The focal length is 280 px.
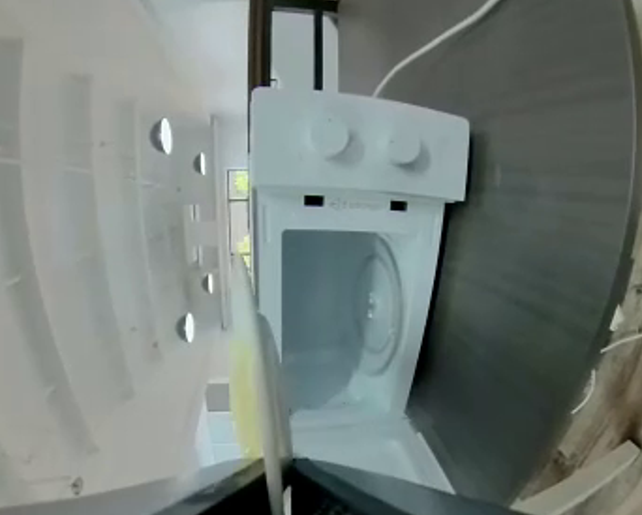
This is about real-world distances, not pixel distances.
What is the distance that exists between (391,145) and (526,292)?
0.658 ft

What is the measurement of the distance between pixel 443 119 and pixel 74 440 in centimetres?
494.3

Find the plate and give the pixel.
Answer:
[261, 391]

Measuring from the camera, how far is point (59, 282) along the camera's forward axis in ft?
9.714

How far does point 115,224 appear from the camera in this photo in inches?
175.94

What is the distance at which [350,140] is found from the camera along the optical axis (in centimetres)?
28.7

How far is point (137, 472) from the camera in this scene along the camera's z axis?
9.083 feet

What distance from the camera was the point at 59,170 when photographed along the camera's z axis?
3010 millimetres

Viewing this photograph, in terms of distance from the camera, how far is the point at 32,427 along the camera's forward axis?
1.898m

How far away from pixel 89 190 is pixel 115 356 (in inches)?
113.77

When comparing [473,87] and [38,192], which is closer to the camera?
[473,87]

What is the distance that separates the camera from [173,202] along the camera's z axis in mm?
6393

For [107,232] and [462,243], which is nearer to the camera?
[462,243]

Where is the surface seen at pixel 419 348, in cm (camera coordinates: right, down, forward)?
(15.2, 13.2, 40.4)

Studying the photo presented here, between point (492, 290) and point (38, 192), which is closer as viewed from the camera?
point (492, 290)

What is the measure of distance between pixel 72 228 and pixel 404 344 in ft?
15.690

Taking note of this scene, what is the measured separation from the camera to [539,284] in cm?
24.3

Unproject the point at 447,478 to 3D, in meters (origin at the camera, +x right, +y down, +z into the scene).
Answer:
(0.188, 0.294, 0.303)
